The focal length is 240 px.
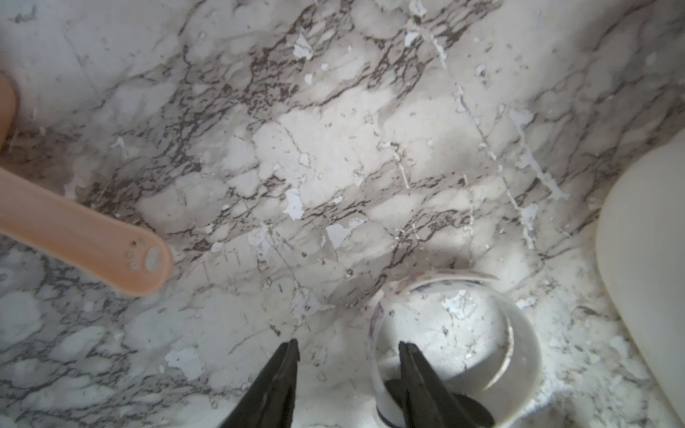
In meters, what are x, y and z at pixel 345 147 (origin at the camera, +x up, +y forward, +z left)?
(0.030, 0.109, 0.000)

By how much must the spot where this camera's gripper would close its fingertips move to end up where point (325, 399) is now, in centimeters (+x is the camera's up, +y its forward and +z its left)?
(-2.6, 1.3, 0.9)

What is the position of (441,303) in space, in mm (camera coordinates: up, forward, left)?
(-36, 108, -43)

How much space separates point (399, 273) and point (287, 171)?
0.07 m

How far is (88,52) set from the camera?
111 mm

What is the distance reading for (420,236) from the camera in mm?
108

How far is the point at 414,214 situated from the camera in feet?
0.35

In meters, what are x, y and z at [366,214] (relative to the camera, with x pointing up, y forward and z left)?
(0.002, 0.109, -0.010)

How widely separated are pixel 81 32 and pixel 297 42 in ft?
0.33

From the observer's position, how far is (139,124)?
0.11 meters

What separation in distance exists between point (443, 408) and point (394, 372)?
49 mm

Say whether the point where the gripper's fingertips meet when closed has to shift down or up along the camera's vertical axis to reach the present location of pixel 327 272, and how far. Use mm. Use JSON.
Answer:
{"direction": "up", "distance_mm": 28}

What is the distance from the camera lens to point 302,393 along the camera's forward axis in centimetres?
10.8

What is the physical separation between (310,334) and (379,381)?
36 millimetres

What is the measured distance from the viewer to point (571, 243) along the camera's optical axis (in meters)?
0.11

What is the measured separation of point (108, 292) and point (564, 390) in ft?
0.69

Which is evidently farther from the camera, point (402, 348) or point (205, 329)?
point (205, 329)

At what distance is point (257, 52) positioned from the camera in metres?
0.11

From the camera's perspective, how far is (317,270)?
10.9cm

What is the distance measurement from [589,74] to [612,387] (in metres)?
0.13

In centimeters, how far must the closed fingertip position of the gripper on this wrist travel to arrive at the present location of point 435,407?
4.0

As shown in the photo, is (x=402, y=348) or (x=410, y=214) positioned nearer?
(x=402, y=348)

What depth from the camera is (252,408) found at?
0.06 metres

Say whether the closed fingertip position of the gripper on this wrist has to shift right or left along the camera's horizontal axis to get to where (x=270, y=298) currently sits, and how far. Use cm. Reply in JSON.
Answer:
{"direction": "left", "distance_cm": 3.4}
